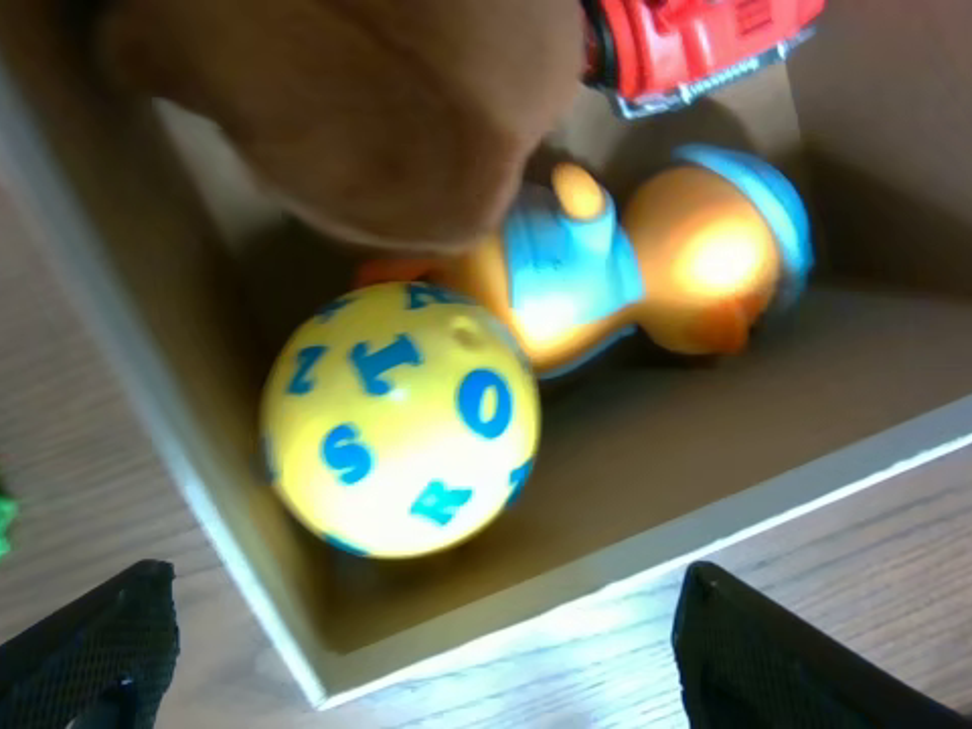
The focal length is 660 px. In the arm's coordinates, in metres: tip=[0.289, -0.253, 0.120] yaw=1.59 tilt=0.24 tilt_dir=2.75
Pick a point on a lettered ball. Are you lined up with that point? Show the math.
Lettered ball: at (399, 397)
Going straight down, the gripper lands at: (391, 481)
Error right in the image ≈ 0.001 m
Error up in the image ≈ 0.017 m
Image right, in the arm's axes = (cos(yaw), sin(yaw)) = (cos(1.59), sin(1.59)) = (-0.019, 1.000)
Image up, in the arm's axes = (-sin(yaw), cos(yaw)) = (-1.000, -0.019)
Move = error right · image right + error up · image up = 0.001 · (-0.019, 1.000) + 0.017 · (-1.000, -0.019) = (-0.017, 0.001) m
New position = tip + move = (0.289, -0.253) + (-0.017, 0.001) = (0.272, -0.252) m
Distance to move = √((-0.017)² + 0.001²) = 0.017 m
Lined up (within 0.02 m)? 0.017 < 0.02, so yes
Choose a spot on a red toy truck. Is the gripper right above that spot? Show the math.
Red toy truck: at (669, 47)
Going straight down, the gripper lands at: (391, 481)
Error right in the image ≈ 0.067 m
Error up in the image ≈ 0.093 m
Image right, in the arm's axes = (cos(yaw), sin(yaw)) = (cos(1.59), sin(1.59)) = (-0.019, 1.000)
Image up, in the arm's axes = (-sin(yaw), cos(yaw)) = (-1.000, -0.019)
Move = error right · image right + error up · image up = 0.067 · (-0.019, 1.000) + 0.093 · (-1.000, -0.019) = (-0.094, 0.065) m
New position = tip + move = (0.289, -0.253) + (-0.094, 0.065) = (0.195, -0.188) m
Distance to move = √((-0.094)² + 0.065²) = 0.114 m
Lined up (within 0.02 m)? 0.114 ≥ 0.02, so no
